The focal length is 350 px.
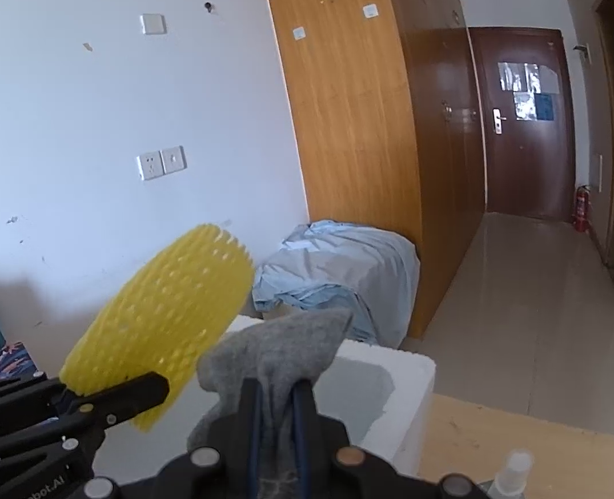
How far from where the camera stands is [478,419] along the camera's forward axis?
310 millimetres

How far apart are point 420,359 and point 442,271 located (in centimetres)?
182.2

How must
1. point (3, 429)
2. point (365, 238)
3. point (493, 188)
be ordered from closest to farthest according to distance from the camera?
point (3, 429)
point (365, 238)
point (493, 188)

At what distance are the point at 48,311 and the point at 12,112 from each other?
0.582 meters

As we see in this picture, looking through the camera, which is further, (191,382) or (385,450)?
(191,382)

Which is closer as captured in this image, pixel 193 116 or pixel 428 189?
pixel 193 116

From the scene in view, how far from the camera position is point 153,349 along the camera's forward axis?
0.515ft

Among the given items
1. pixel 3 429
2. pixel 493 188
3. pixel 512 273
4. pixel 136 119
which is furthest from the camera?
pixel 493 188

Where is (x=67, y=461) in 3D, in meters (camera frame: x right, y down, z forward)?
(-0.089, 0.076, 0.090)

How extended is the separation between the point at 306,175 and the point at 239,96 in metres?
0.533

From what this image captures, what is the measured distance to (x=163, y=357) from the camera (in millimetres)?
161

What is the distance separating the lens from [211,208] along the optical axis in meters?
1.263

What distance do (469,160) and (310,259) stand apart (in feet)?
5.896

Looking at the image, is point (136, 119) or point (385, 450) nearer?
point (385, 450)

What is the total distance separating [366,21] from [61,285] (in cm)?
147.2

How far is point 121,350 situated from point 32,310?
892mm

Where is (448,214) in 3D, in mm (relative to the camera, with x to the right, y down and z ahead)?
(811, -219, 1894)

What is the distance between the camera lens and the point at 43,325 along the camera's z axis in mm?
760

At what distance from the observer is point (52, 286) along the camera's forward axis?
2.590ft

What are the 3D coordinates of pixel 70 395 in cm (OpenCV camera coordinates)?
(-11.9, 7.0, 13.6)

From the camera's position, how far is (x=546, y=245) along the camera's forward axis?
2.508 meters

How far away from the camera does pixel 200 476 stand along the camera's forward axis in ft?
0.203

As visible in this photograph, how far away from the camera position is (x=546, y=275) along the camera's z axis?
2046 mm
